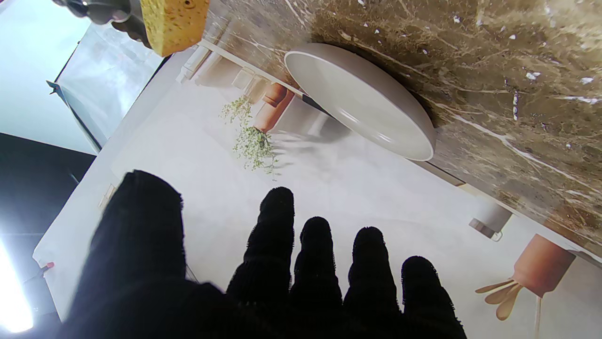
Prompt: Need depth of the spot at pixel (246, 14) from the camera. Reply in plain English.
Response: That's 0.416 meters.

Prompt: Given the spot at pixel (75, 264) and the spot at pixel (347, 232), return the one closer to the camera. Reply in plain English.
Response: The spot at pixel (347, 232) is closer to the camera.

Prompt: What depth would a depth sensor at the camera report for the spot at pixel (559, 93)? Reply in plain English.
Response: It's roughly 0.172 meters from the lens.

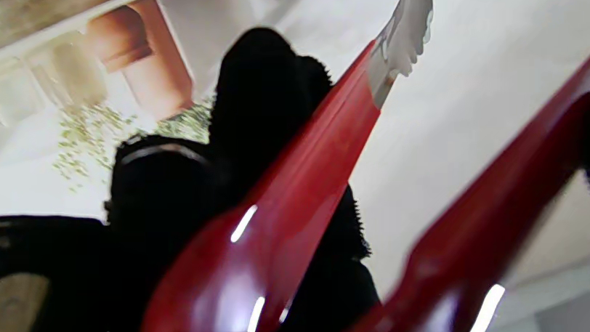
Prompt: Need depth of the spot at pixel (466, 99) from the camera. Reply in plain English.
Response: That's 0.647 meters.

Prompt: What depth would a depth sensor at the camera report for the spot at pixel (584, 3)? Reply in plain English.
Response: It's roughly 0.638 meters from the lens.

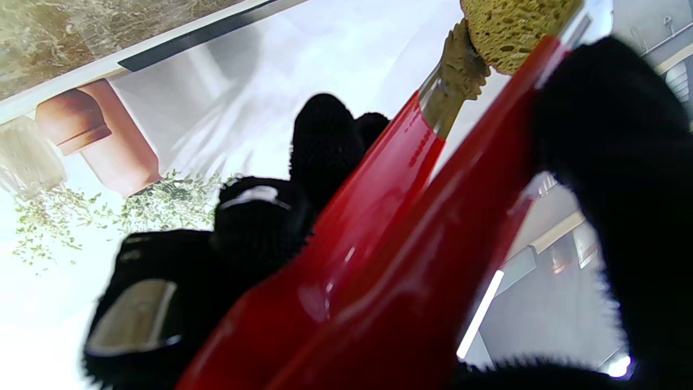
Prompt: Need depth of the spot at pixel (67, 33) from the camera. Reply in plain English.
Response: That's 0.271 meters.

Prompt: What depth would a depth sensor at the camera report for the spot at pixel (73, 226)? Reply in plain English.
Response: It's roughly 0.438 meters from the lens.

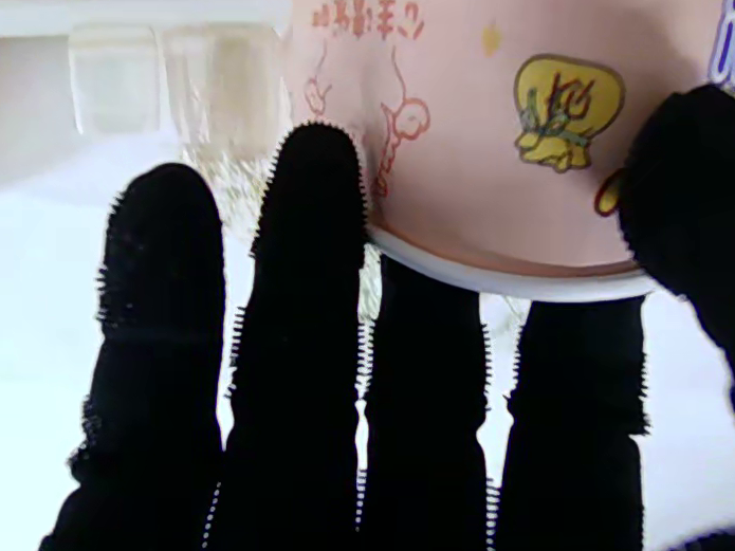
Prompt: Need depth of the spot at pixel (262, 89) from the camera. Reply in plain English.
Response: That's 0.460 meters.

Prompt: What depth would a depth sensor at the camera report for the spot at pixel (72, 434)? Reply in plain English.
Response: It's roughly 0.518 meters from the lens.

